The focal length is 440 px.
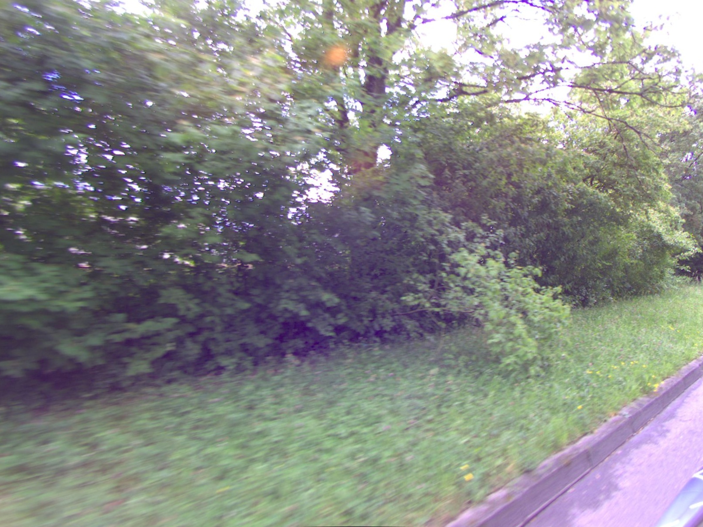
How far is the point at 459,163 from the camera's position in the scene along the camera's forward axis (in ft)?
25.4

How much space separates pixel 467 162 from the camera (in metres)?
7.21

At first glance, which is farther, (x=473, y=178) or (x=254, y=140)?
(x=473, y=178)

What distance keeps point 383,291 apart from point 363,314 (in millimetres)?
847

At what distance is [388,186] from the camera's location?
528cm

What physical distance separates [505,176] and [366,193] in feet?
11.5

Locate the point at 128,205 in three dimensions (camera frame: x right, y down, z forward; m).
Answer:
(-2.28, -0.57, 4.51)

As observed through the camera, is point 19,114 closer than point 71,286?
Yes

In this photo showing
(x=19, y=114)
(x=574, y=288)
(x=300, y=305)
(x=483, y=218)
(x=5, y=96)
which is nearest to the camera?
(x=5, y=96)

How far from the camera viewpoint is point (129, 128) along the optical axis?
11.7ft

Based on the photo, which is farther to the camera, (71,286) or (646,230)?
(646,230)

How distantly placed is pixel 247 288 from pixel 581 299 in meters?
8.25

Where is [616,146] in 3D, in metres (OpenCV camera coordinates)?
(6.28, -2.67, 10.22)

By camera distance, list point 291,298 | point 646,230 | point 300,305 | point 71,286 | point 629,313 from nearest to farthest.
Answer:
1. point 71,286
2. point 300,305
3. point 291,298
4. point 629,313
5. point 646,230

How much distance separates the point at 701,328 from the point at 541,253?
3.45 m

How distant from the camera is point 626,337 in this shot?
6435 millimetres

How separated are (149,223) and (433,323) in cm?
429

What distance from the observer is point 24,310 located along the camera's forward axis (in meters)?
3.16

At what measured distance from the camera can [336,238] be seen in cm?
583

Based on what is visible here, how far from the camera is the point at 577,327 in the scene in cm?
685

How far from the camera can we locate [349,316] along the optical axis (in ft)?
19.5

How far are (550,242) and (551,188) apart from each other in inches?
56.9

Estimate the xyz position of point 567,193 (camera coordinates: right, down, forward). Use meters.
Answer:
(4.97, -1.56, 9.94)
